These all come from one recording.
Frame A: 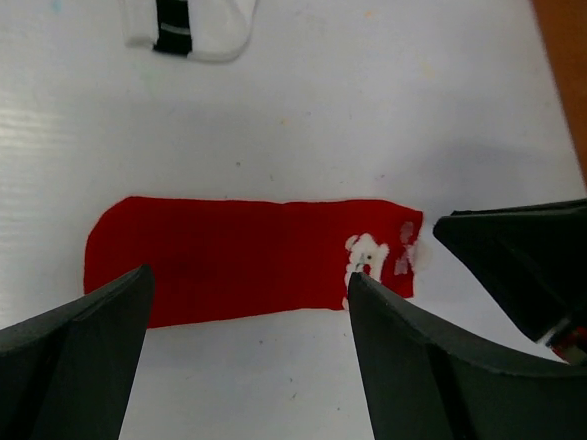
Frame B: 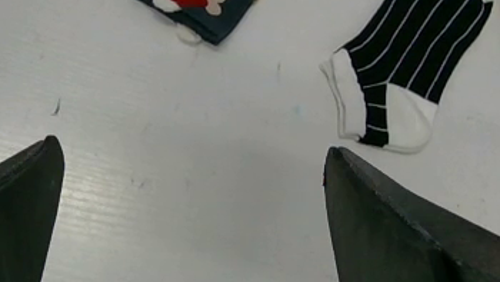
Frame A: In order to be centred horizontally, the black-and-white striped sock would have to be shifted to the right.
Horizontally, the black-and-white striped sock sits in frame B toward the right.
